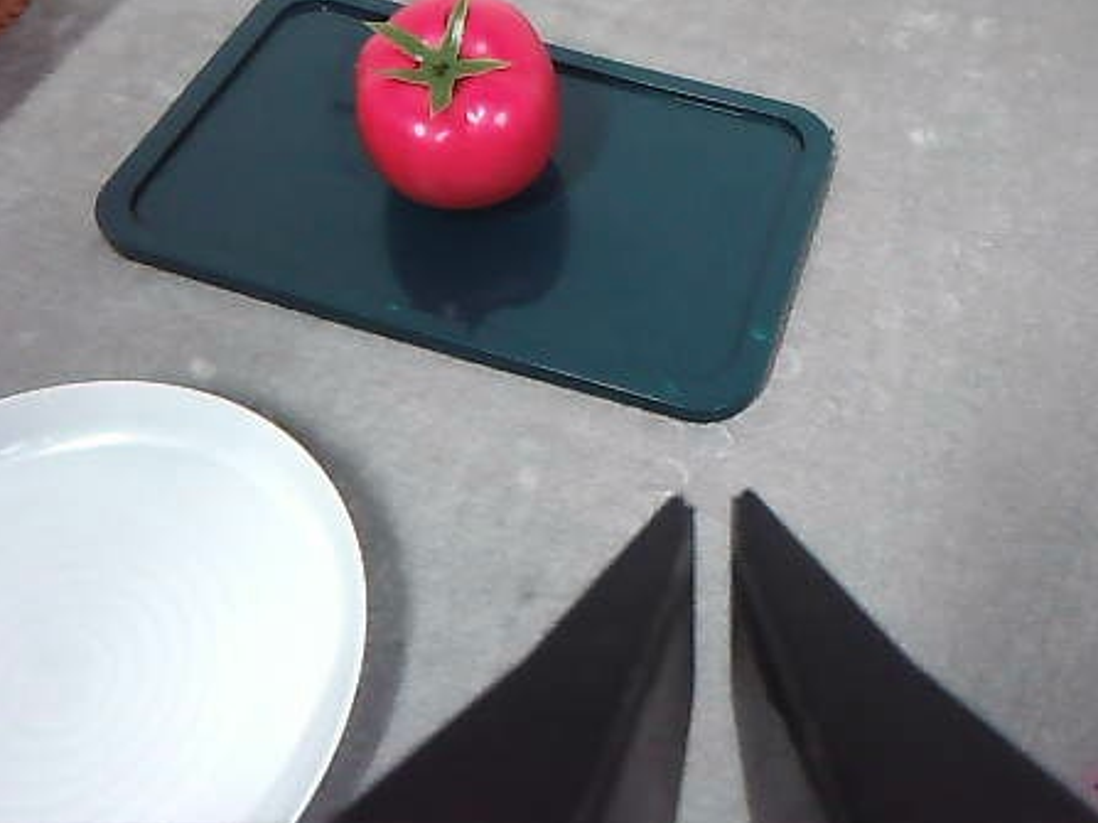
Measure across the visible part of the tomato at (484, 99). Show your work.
True span: about 7.3 cm
Edge pixels: (357, 99), (558, 99)
Apparent span = 558 - 357 = 201 px
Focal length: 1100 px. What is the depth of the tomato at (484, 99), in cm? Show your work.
Distance = focal length * true span / apparent span = 1100 * 7.3 / 201 = 40.0 cm
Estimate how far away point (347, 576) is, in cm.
34.6
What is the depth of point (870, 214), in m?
0.469
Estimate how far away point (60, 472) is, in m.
0.368
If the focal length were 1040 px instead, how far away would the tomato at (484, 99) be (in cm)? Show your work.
Distance = focal length * true span / apparent span = 1040 * 7.3 / 201 = 37.8 cm
